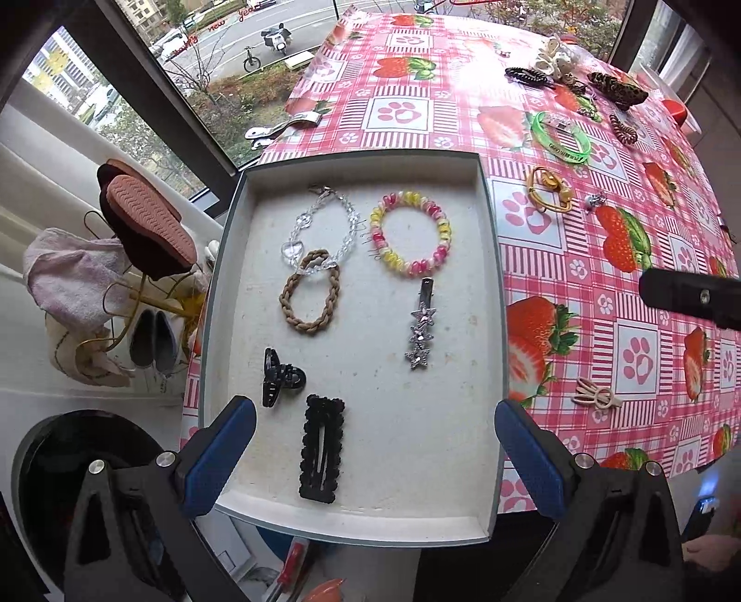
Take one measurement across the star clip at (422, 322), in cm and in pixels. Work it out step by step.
Real size ≈ 6.6 cm
Opposite edges: (416, 369), (429, 277)
Apparent size = √((429 - 416)² + (369 - 277)²) = 93 px
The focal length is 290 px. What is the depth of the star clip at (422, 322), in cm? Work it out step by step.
Depth = focal length × real size / apparent size = 290 × 6.6 / 93 = 20.6 cm
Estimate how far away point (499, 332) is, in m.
0.17
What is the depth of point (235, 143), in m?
1.48
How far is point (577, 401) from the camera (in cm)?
18.3
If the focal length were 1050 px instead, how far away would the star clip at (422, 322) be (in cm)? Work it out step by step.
Depth = focal length × real size / apparent size = 1050 × 6.6 / 93 = 74.5 cm
